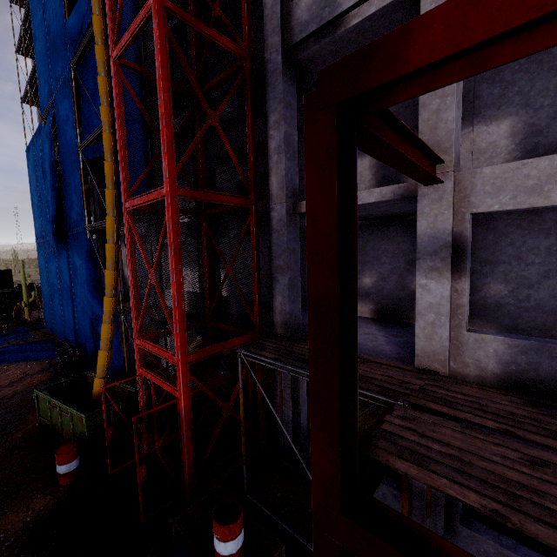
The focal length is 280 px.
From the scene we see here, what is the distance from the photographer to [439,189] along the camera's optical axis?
5.21 meters

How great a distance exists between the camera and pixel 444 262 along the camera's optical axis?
5273 mm

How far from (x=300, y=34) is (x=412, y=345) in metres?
8.61

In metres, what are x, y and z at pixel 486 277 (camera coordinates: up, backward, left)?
(0.04, -8.21, -6.15)

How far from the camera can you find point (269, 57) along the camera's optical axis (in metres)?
7.62

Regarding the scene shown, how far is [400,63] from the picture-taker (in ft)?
6.34

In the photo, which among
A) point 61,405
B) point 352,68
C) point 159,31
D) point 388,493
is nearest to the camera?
point 352,68

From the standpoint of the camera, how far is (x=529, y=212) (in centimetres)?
747

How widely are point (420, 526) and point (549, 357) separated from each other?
3.85m

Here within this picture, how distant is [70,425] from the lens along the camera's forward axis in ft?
29.5

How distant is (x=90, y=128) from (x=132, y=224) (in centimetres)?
1009

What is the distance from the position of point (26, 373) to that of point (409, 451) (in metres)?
20.4

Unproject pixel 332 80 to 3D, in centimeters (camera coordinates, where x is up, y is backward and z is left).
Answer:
(162, -228, -45)

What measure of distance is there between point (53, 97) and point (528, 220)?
23.8m

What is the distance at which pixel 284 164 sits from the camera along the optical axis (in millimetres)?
7621

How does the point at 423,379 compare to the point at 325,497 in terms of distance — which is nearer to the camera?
the point at 325,497

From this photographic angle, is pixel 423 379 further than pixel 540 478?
Yes

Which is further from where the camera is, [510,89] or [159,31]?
[510,89]

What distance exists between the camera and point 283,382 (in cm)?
841

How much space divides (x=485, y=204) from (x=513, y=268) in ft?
13.9

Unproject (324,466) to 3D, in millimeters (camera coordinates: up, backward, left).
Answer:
(-1826, -2711, -445)

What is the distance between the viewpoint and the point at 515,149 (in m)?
7.54

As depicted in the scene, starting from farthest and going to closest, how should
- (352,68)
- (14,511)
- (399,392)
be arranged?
1. (14,511)
2. (399,392)
3. (352,68)
